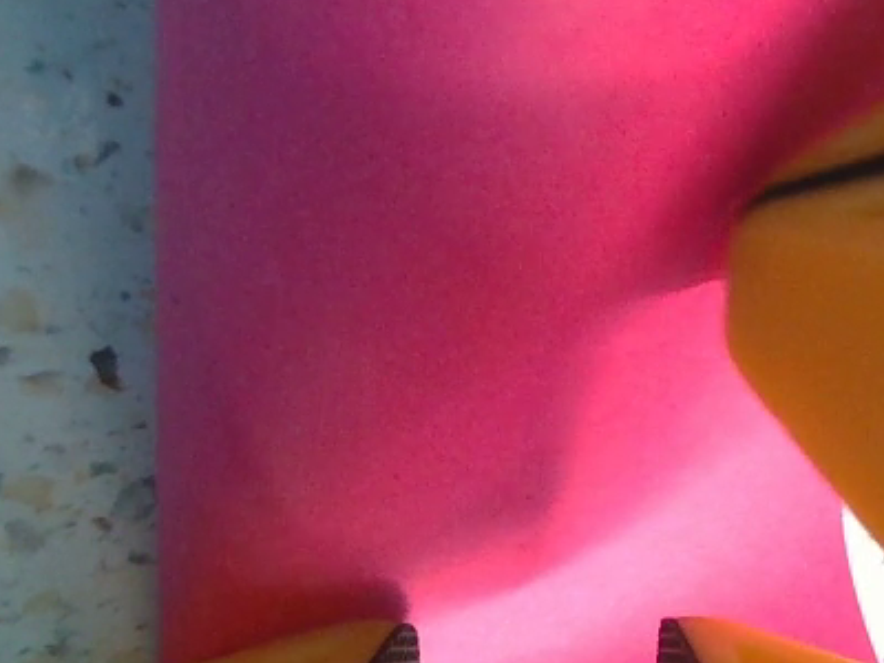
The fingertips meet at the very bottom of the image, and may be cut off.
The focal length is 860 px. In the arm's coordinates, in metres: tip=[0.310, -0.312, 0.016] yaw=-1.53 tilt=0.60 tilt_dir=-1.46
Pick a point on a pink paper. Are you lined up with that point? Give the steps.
Pink paper: pixel (489, 62)
Spot straight below the gripper: (502, 625)
Error right in the picture ~ -0.002 m
Error up in the picture ~ 0.061 m
Picture right, in the arm's axes = (cos(yaw), sin(yaw)) = (cos(-1.53), sin(-1.53)) = (0.041, -0.999)
Picture up, in the arm's axes = (-sin(yaw), cos(yaw)) = (0.999, 0.041)
Move = error right * picture right + error up * picture up = -0.002 * (0.041, -0.999) + 0.061 * (0.999, 0.041) = (0.061, 0.004) m
New position = tip + move = (0.310, -0.312) + (0.061, 0.004) = (0.371, -0.308) m
Distance to move = sqrt(0.061**2 + 0.004**2) = 0.061 m
Lined up (within 0.02 m)? 0.061 >= 0.02, so no
